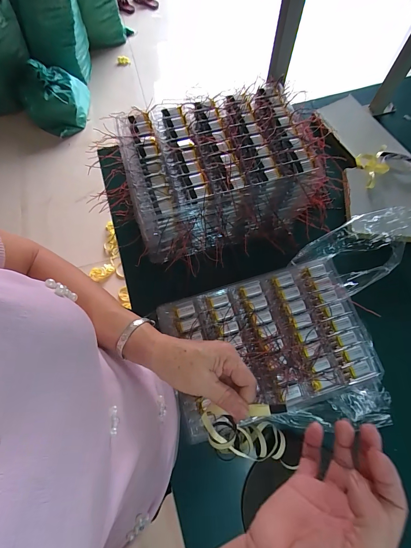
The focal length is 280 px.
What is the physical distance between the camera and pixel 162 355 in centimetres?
29.2

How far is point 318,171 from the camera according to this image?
1.552ft

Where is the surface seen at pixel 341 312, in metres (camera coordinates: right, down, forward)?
(0.229, 0.064, 0.481)

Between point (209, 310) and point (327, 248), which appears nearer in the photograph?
point (209, 310)

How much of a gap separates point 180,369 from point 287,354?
237mm

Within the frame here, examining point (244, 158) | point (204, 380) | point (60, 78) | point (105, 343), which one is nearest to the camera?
point (204, 380)

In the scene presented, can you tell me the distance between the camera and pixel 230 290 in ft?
1.63

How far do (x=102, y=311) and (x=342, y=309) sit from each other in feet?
1.26

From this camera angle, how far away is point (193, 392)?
0.946ft

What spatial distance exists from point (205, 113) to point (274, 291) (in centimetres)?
34.2

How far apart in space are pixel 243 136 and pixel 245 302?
28.4 centimetres

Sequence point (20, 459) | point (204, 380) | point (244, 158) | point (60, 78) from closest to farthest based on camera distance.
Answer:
point (20, 459), point (204, 380), point (244, 158), point (60, 78)

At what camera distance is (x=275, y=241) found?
2.133 feet

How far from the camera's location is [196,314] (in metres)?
0.49

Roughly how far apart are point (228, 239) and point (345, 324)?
0.27m

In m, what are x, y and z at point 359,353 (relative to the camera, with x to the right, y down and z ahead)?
(0.252, 0.130, 0.464)

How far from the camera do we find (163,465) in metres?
0.34

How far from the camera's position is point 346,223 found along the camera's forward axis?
1.983 feet

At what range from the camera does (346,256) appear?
0.61 m

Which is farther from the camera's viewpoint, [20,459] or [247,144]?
[247,144]

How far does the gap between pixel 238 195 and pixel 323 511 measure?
0.40 metres

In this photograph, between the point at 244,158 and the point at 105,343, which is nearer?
the point at 105,343

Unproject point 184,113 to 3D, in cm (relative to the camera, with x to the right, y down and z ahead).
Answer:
(-3.9, -29.6, 52.4)
